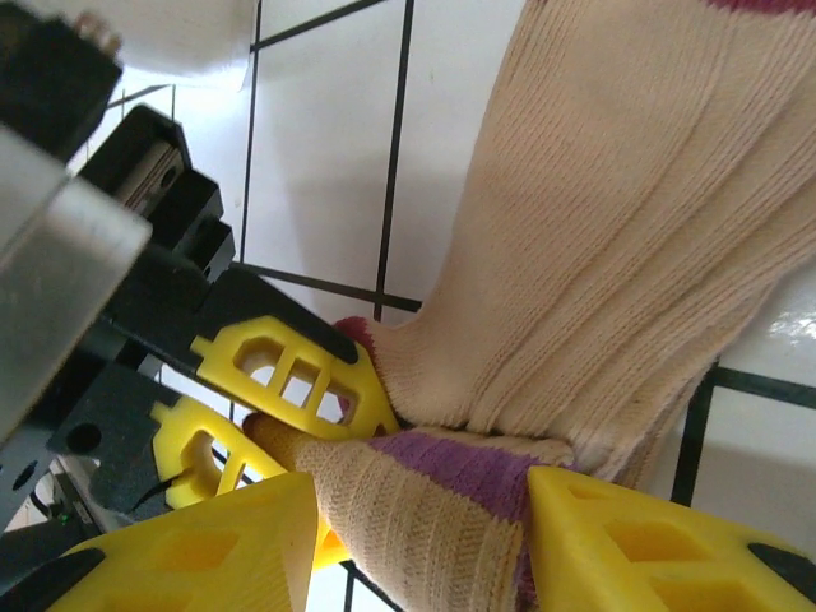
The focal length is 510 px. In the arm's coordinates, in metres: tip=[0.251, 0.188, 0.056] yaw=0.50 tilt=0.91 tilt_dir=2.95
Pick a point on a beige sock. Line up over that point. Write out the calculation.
Beige sock: at (639, 207)
Going straight down, the gripper lands at: (434, 492)
Error right in the picture: about 0.031 m
Error up in the picture: about 0.053 m
Picture right, in the arm's axes = (cos(yaw), sin(yaw)) = (cos(0.50), sin(0.50)) = (0.878, 0.479)
Picture up, in the arm's axes = (-sin(yaw), cos(yaw)) = (-0.479, 0.878)
Move = error right * picture right + error up * picture up = 0.031 * (0.878, 0.479) + 0.053 * (-0.479, 0.878) = (0.002, 0.061) m
Target = tip + move = (0.251, 0.188) + (0.002, 0.061) = (0.253, 0.249) m
Distance to move = sqrt(0.002^2 + 0.061^2) = 0.061 m
Lined up before moving (within 0.02 m)? 0.061 >= 0.02, so no
